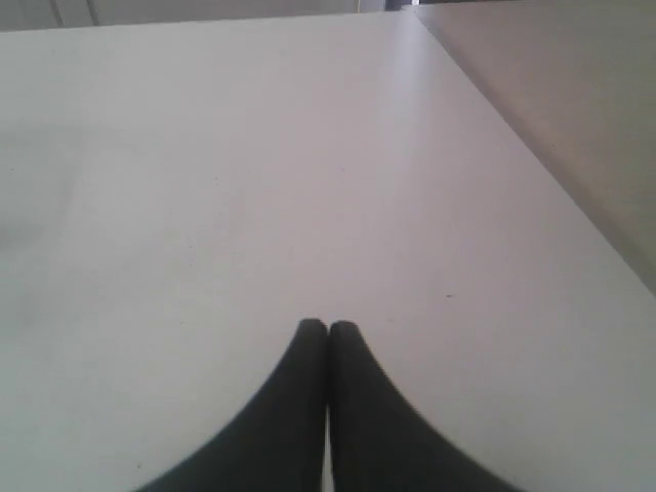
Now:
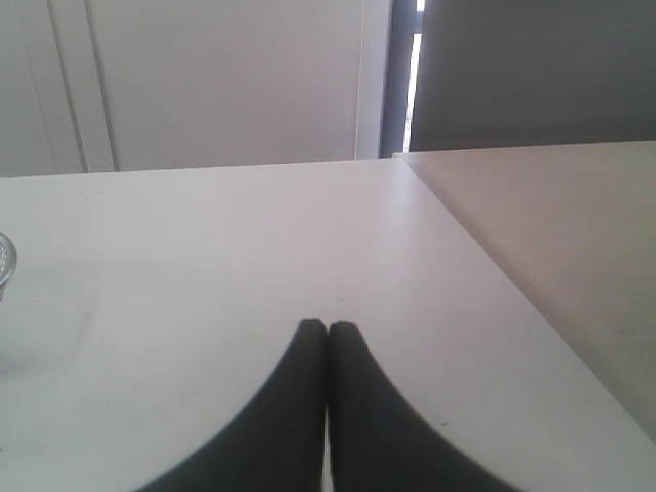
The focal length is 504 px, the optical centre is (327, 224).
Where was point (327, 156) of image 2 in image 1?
[327, 13]
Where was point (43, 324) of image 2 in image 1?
[23, 195]
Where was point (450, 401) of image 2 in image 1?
[458, 273]
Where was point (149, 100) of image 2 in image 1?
out of view
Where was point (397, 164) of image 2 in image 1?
[406, 18]
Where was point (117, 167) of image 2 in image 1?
[95, 26]
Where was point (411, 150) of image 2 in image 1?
[421, 2]
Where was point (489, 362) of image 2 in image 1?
[501, 233]
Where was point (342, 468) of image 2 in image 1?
on the gripper
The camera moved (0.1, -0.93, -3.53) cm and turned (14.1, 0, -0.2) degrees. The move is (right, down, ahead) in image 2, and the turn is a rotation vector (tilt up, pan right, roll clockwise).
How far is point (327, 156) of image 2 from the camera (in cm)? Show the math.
Same point in image 1: (327, 13)
Lens distortion: small
Corrected for the turn = (327, 13) rotated by (-14.1, 0, 0.2) degrees = (327, 148)
Shift in y = 148 - 156 = -8 px, too small to triangulate
Estimated depth ~ 109.3 cm
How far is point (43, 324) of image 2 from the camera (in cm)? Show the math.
Same point in image 1: (23, 195)
Lens distortion: small
Corrected for the turn = (23, 195) rotated by (-14.1, 0, 0.2) degrees = (18, 319)
Shift in x = 18 - 43 = -25 px
Pixels from centre = 18 - 327 = -309 px
Depth = (focal length * move right - pixels from centre * move ahead) / shift = (504 * 0.1 - (-309) * (-3.53)) / (-25) = (50.4 - 1090.77) / (-25) = -1040.37 / (-25) = 41.6 cm
